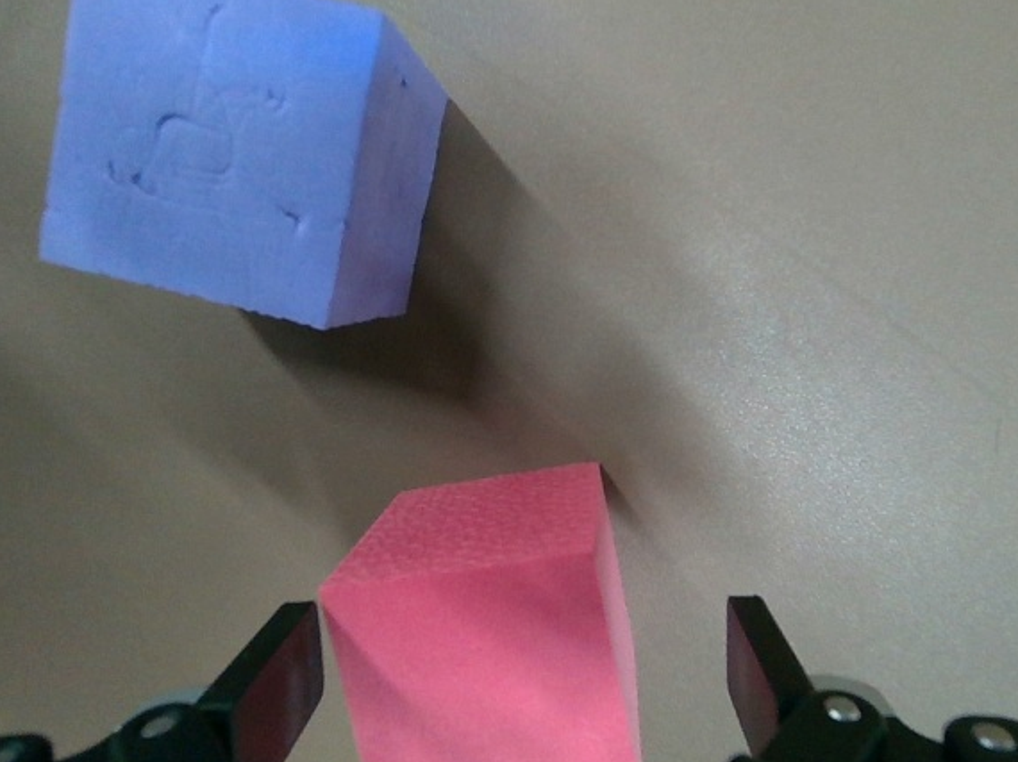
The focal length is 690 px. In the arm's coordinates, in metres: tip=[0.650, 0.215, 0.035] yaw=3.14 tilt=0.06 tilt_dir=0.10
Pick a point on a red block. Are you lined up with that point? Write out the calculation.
Red block: at (488, 637)
Where the gripper would land: (526, 607)
Error right in the picture ≈ -0.004 m
Error up in the picture ≈ 0.008 m, after correcting for the viewing angle (in raw pixels, the point is below the landing spot)
Picture right, in the arm's axes = (cos(yaw), sin(yaw)) = (cos(3.14), sin(3.14)) = (-1.000, 0.002)
Picture up, in the arm's axes = (-sin(yaw), cos(yaw)) = (-0.002, -1.000)
Move = error right × picture right + error up × picture up = -0.004 × (-1.000, 0.002) + 0.008 × (-0.002, -1.000) = (0.004, -0.008) m
Target = tip + move = (0.650, 0.215) + (0.004, -0.008) = (0.654, 0.207) m
Distance to move = √(0.004² + (-0.008)²) = 0.009 m
Lined up (within 0.02 m)? 0.009 < 0.02, so yes
